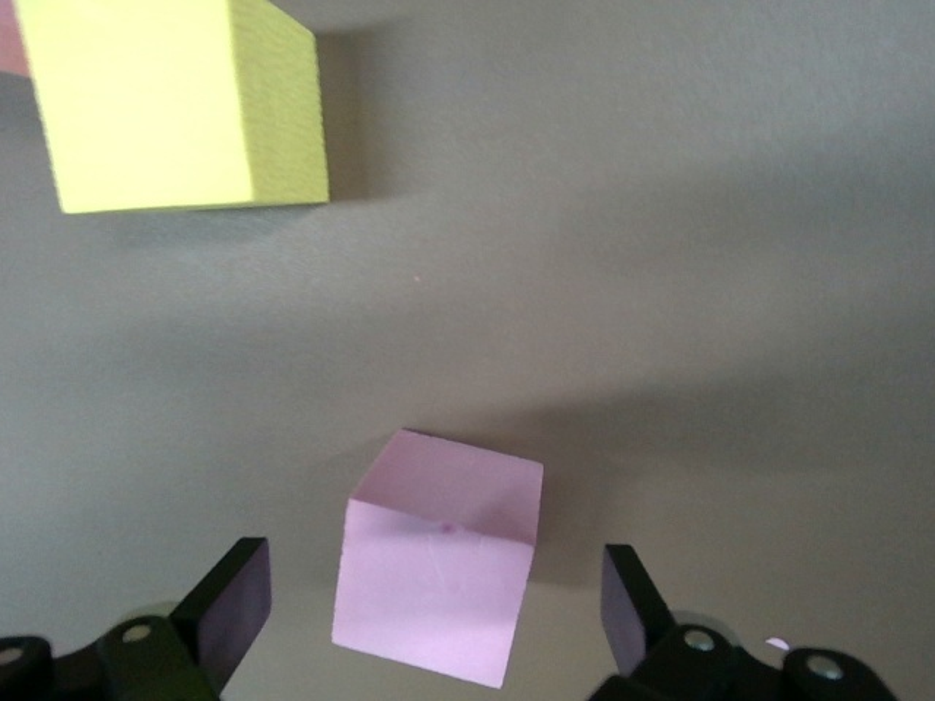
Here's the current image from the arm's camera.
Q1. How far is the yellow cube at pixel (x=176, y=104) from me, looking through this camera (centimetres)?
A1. 15.6 centimetres.

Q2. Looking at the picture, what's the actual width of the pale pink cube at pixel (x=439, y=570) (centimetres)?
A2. 6.1 centimetres.

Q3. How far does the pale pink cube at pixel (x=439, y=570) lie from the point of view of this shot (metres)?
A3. 0.183 metres.

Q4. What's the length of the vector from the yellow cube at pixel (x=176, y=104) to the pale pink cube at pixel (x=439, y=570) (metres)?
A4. 0.159 metres.

